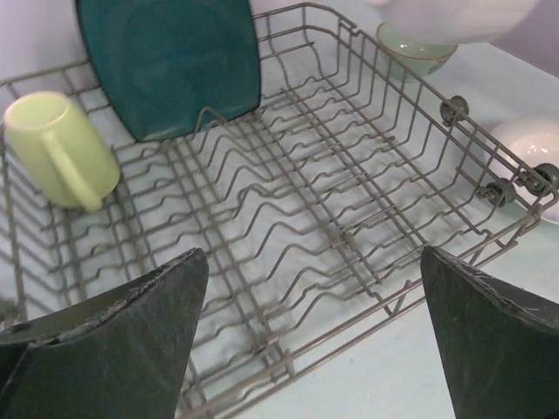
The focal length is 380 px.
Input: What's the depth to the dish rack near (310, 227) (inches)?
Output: Roughly 16.4 inches.
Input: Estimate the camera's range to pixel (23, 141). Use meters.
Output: 0.372 meters from the camera.
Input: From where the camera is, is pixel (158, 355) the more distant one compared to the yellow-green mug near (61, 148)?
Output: No.
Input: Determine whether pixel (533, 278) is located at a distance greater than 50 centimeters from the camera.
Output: No.
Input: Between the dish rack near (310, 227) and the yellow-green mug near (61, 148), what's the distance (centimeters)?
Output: Close to 25.8 centimeters.
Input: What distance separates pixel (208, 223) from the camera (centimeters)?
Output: Somewhere near 42.8 centimeters.
